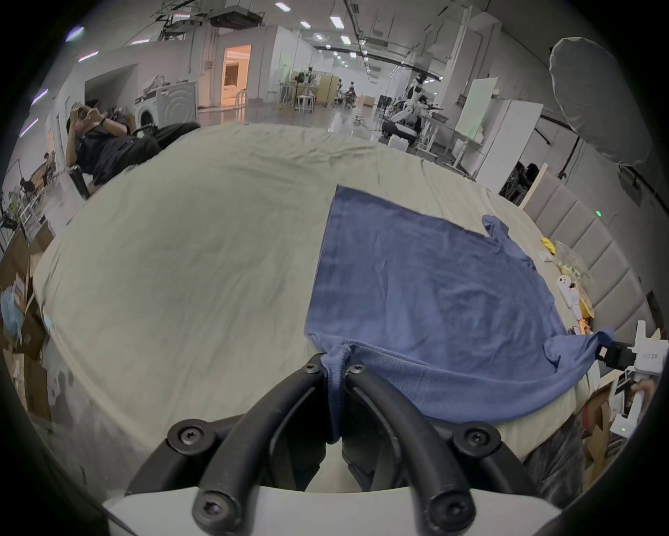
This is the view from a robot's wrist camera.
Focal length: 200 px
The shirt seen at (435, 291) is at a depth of 27.5 cm.
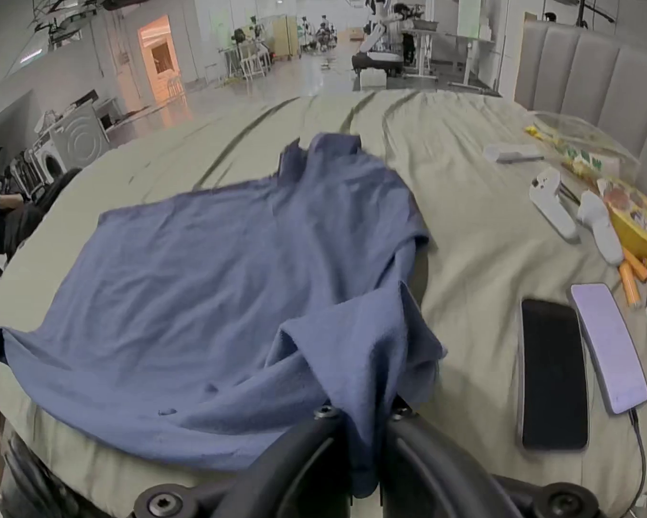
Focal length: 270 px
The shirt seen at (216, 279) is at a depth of 32.6 cm.
